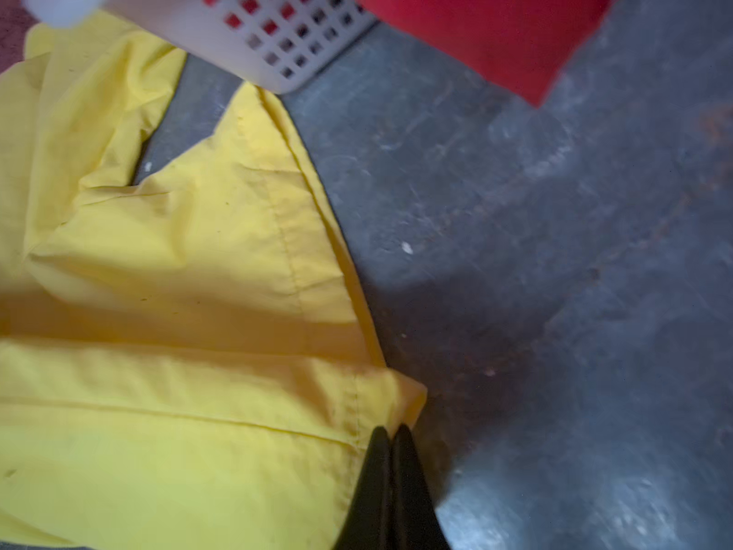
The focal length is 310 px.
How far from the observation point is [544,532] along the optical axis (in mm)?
113

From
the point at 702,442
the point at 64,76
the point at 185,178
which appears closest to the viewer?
the point at 702,442

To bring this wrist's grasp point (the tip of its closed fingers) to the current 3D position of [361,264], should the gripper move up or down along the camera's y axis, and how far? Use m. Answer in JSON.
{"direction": "up", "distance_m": 0.054}

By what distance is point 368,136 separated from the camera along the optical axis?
0.172 meters

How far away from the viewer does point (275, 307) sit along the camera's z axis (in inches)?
6.67

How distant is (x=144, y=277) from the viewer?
206 mm

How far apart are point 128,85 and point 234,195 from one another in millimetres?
164

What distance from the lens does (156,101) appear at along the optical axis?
0.829ft

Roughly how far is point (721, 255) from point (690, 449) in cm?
6.4

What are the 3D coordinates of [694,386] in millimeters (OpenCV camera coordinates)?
(114, 36, 101)

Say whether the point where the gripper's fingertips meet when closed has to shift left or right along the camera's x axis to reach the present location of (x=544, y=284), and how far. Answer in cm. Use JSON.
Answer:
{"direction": "right", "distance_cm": 7.0}

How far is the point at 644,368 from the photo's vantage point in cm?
10.7

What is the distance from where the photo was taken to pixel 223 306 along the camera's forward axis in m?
0.179

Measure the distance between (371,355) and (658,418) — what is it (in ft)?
0.366

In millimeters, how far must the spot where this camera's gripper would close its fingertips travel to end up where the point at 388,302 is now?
68

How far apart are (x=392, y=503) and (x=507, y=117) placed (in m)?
0.151

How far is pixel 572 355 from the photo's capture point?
117 millimetres

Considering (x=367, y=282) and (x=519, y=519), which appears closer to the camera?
(x=519, y=519)

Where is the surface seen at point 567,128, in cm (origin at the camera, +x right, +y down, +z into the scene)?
(8.9, -6.1, 12.9)

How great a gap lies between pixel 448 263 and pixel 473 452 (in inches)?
2.99

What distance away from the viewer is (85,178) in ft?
0.844

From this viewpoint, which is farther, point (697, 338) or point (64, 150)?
point (64, 150)

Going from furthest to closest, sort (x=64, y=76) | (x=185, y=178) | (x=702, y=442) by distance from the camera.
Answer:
1. (x=64, y=76)
2. (x=185, y=178)
3. (x=702, y=442)

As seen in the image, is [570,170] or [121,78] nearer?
[570,170]

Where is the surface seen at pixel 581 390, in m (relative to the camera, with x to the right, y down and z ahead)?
(0.083, 0.042, 0.114)

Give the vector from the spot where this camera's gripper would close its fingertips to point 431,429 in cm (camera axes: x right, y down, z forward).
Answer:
(2.4, 1.5, 4.0)

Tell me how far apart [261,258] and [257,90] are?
10.5 cm
